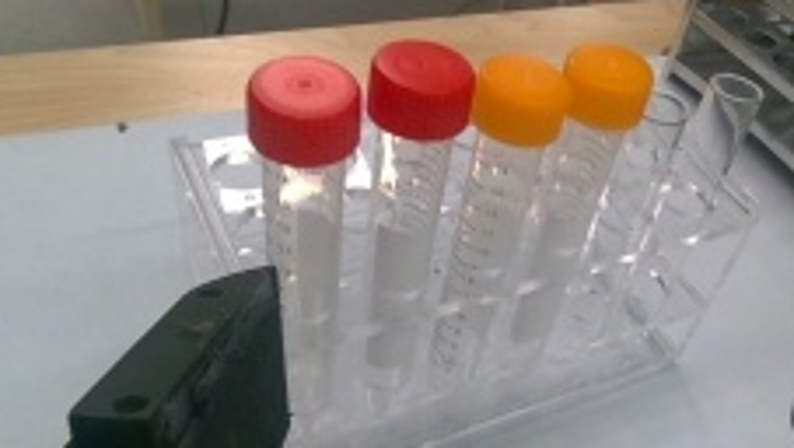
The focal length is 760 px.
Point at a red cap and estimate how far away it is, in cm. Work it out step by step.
Pixel: (302, 99)
Edges: (302, 57), (302, 166)
Span in pixels = 166 - 57 = 109 px
Real span: about 2.1 cm
Distance = focal length * real span / span in pixels = 760 * 2.1 / 109 = 14.6 cm
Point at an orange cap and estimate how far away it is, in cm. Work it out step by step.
Pixel: (519, 106)
Edges: (521, 57), (521, 145)
Span in pixels = 145 - 57 = 88 px
Real span: about 1.9 cm
Distance = focal length * real span / span in pixels = 760 * 1.9 / 88 = 16.4 cm
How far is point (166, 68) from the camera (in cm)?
39.7
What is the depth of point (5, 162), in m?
0.30
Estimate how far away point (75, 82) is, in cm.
37.7
